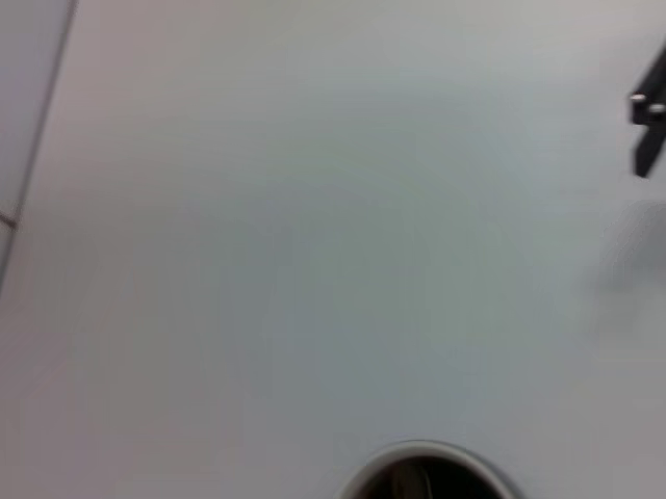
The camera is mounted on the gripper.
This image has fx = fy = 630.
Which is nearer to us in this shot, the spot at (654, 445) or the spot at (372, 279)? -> The spot at (654, 445)
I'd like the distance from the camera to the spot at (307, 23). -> Approximately 49.0 cm
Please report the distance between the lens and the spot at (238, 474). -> Approximately 35.7 cm
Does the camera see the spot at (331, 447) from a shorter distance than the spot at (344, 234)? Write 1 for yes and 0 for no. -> 1
